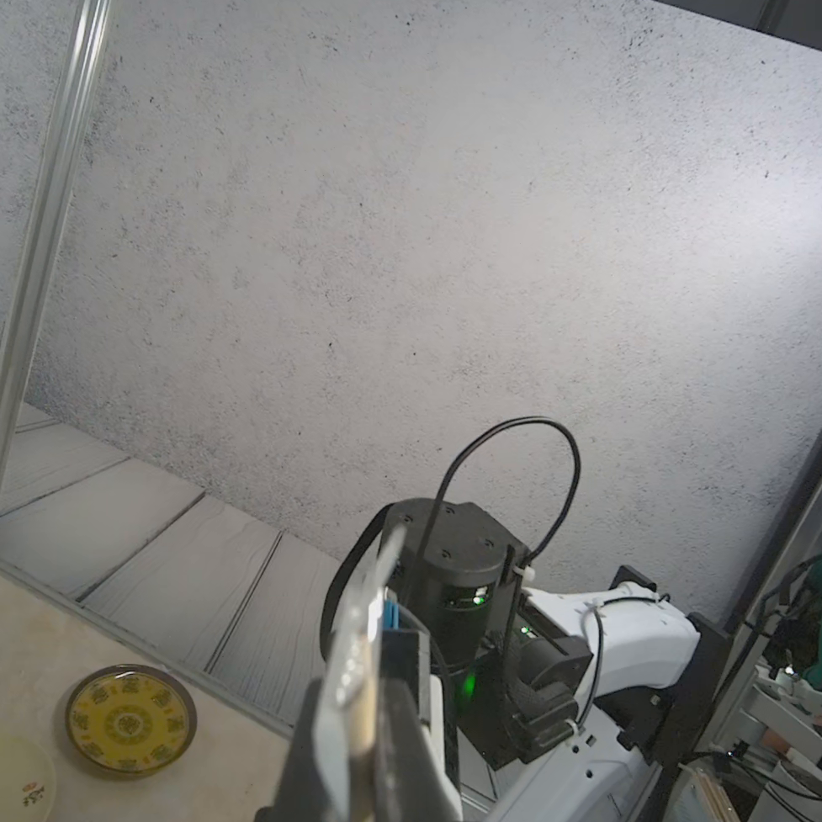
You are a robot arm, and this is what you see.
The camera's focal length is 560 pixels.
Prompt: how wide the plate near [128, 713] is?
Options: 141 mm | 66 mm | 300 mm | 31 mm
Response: 141 mm

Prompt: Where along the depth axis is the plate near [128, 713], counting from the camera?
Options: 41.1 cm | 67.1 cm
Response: 67.1 cm

